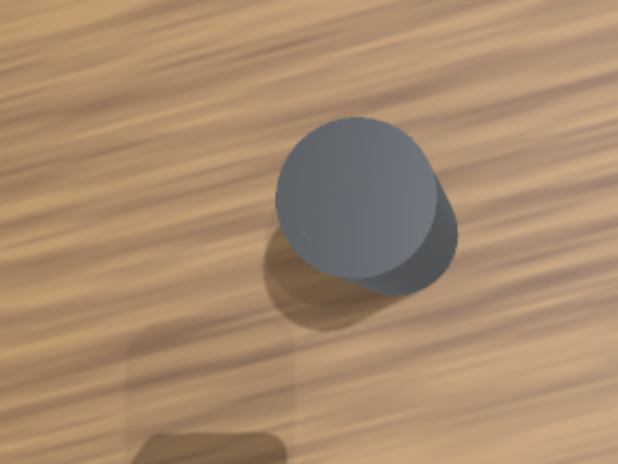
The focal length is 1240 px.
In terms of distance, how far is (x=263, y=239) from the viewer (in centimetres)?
30.1

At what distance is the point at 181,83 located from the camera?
30.8cm

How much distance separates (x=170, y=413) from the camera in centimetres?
30.1

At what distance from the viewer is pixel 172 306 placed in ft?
0.994

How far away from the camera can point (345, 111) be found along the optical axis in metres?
0.300
